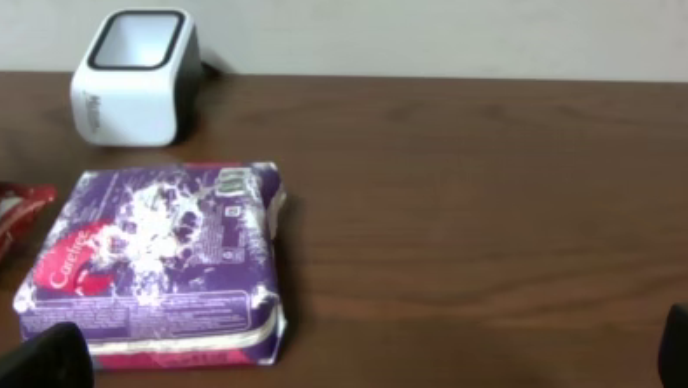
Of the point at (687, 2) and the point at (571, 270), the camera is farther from the point at (687, 2).
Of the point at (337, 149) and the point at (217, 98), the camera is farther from the point at (217, 98).
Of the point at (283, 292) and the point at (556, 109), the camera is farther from the point at (556, 109).
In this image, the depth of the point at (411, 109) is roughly 53 cm.
